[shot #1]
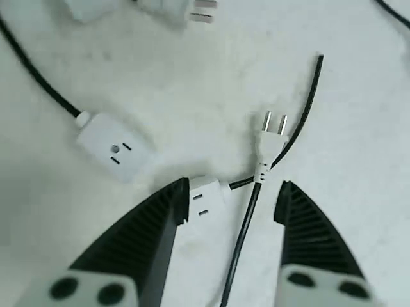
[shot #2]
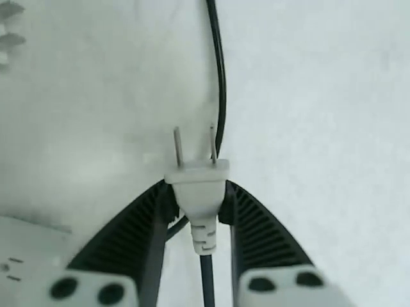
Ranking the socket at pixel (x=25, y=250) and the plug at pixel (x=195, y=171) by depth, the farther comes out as the socket.
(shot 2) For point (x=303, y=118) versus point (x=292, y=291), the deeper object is point (x=303, y=118).
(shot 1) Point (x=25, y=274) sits 0.212 metres from the camera.
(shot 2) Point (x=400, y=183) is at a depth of 0.143 metres.
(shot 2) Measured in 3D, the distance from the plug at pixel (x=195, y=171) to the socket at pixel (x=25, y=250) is 0.109 metres.
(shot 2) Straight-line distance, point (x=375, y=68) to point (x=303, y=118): 0.037 metres.
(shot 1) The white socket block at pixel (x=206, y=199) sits 0.218 metres from the camera.
